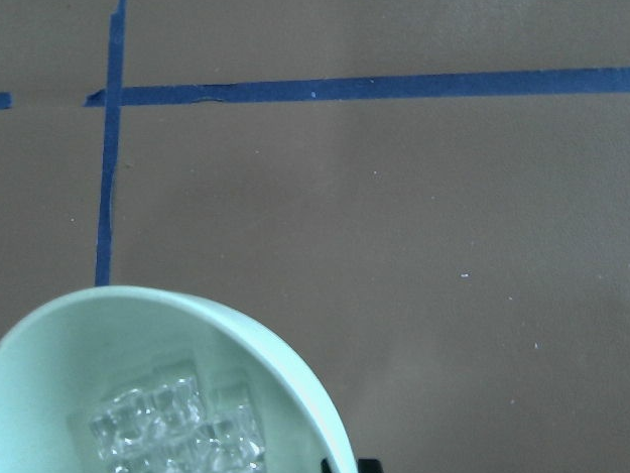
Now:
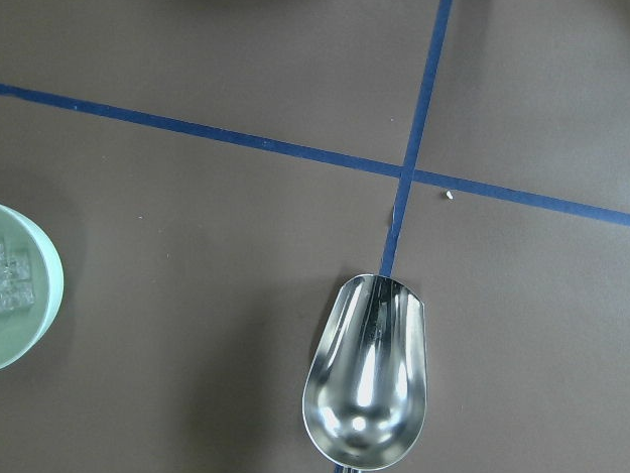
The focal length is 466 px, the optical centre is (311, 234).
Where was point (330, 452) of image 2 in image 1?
out of view
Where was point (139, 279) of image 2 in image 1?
[481, 399]
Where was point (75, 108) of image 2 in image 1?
[312, 96]
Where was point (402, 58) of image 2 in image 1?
out of view
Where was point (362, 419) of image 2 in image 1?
out of view
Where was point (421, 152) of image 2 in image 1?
out of view
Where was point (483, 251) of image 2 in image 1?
out of view
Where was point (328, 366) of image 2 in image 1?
out of view
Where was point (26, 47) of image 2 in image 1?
[218, 16]
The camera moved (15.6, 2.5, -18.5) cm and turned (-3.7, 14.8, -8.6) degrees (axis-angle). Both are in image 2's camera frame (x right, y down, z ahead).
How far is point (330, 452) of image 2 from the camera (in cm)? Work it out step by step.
Match in image 1: out of view, so can't triangulate
Estimated depth ~ 36.9 cm
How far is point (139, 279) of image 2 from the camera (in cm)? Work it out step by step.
Match in image 1: (481, 399)
Lens distortion: small
Without the rotation = (481, 399) rotated by (3.7, -14.8, 8.6) degrees = (330, 372)
Disparity in x = 330 - 139 = 191 px
Pixels from centre = 330 - 311 = 19 px
Depth = (focal length * move right - pixels from centre * move ahead) / disparity = (466 * 15.6 - 19 * (-18.5)) / 191 = (7269.6 - (-351.5)) / 191 = 7621.1 / 191 = 39.9 cm
